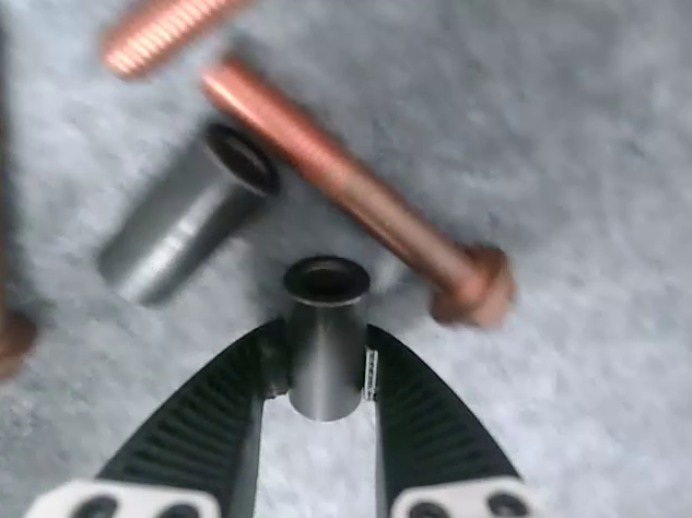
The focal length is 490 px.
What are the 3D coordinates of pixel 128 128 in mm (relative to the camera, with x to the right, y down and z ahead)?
(-40, -24, 92)

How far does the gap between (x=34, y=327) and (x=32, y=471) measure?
0.060m

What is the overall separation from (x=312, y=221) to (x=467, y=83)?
1.61 inches

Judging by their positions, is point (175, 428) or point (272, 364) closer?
point (175, 428)

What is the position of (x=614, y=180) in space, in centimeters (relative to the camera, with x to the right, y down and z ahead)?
(5.7, -1.7, 10.4)

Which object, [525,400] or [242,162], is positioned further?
[525,400]

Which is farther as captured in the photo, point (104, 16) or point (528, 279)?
point (528, 279)

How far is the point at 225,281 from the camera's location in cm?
11.2

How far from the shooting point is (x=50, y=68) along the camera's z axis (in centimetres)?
8.6

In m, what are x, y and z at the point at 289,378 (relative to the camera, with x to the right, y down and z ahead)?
(-0.013, 0.028, 0.114)

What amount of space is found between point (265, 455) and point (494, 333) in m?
0.077

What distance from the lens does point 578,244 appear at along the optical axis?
0.369 feet

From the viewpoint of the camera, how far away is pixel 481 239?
110 mm

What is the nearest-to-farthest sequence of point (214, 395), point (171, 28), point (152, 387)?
point (171, 28) < point (214, 395) < point (152, 387)

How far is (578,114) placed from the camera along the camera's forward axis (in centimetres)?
9.5

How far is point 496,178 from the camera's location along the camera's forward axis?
102 mm

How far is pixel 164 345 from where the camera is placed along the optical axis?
12.2 centimetres

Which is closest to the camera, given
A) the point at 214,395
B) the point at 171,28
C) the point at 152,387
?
the point at 171,28

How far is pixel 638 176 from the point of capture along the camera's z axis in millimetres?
104

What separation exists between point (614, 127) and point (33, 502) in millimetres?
190

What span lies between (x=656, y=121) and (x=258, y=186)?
0.259 feet

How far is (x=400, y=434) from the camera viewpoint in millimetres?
93
